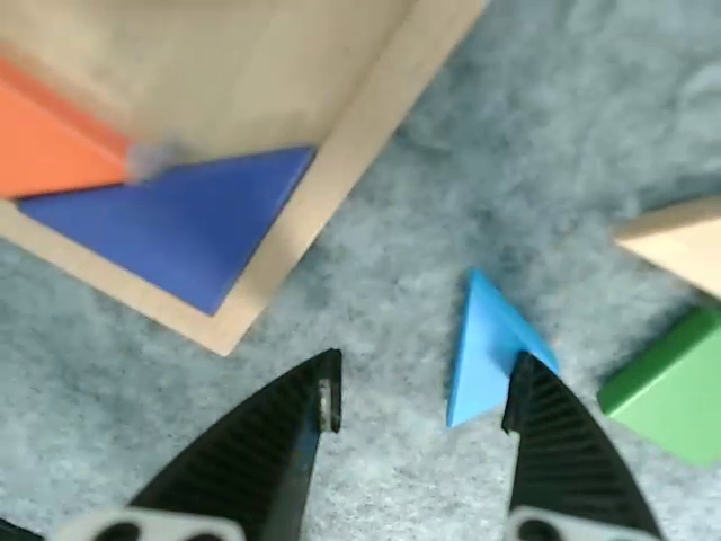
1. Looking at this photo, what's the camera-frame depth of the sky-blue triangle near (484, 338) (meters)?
0.12
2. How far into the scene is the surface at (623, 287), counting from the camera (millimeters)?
119
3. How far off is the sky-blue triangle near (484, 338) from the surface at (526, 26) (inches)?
3
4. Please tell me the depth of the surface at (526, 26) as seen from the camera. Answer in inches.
4
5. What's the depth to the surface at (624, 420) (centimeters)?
13
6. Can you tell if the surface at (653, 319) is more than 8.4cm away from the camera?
Yep
